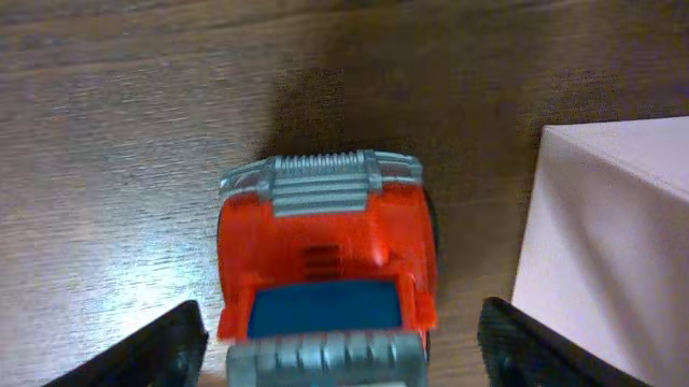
Is pixel (504, 135) nearer to the camera than the red toy truck at (324, 258), or the other way round? Reply in plain English.
The red toy truck at (324, 258) is closer to the camera.
depth from camera for pixel (663, 257)
Reply in plain English.
I'd estimate 7.2 cm.
Estimate, in the real 3D scene, the distance from pixel (435, 43) to the red toy truck at (324, 258). Reply in plain English.
I get 7.1 cm.
Estimate the camera's range to pixel (666, 239). Reply in plain English.
I'd estimate 7.2 cm.
Range to pixel (132, 137)? Reply in plain English.
It's about 11.3 cm away.
